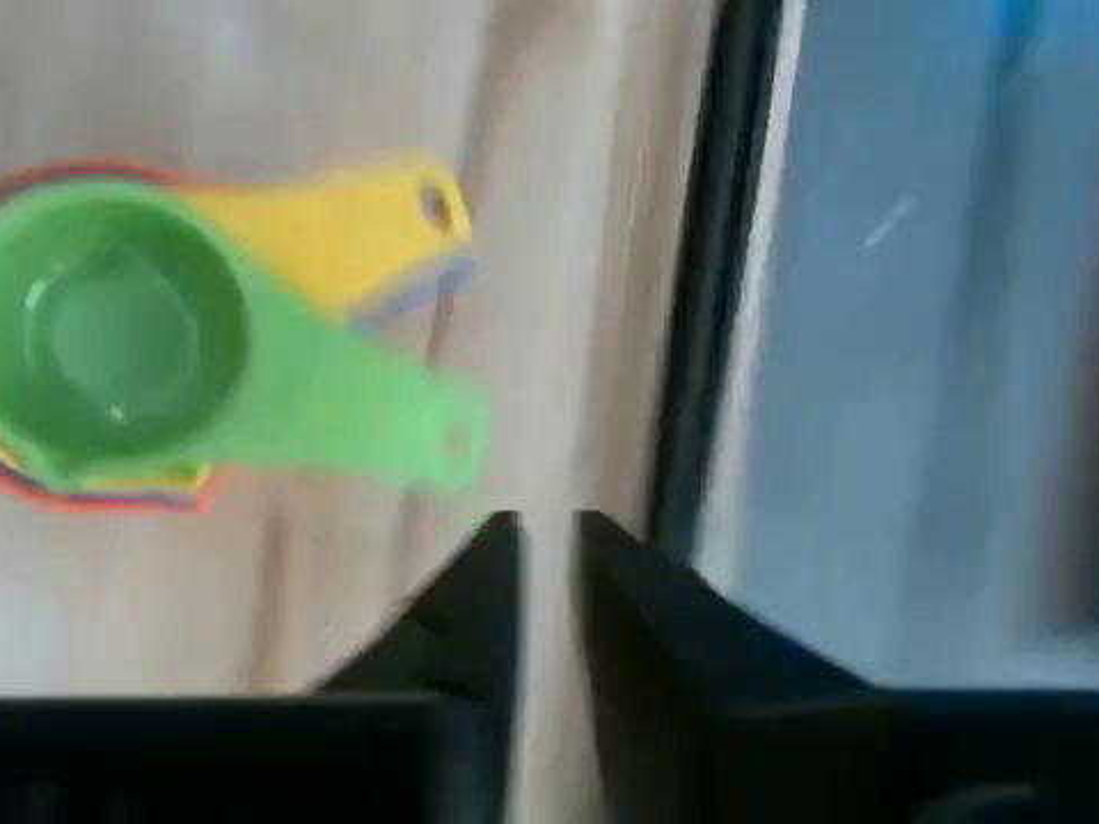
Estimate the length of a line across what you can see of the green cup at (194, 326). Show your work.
True size ≈ 5.7 cm
Edge pixels: (194, 213), (196, 460)
Size in the image = √((196 - 194)² + (460 - 213)²) = 247 px
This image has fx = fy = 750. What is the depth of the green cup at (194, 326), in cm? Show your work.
Distance = focal length × true size / size in the image = 750 × 5.7 / 247 = 17.3 cm
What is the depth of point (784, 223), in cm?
31.7
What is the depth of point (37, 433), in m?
0.164
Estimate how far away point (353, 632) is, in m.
0.255
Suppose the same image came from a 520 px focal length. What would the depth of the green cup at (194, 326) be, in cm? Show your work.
Distance = focal length × true size / size in the image = 520 × 5.7 / 247 = 12.0 cm
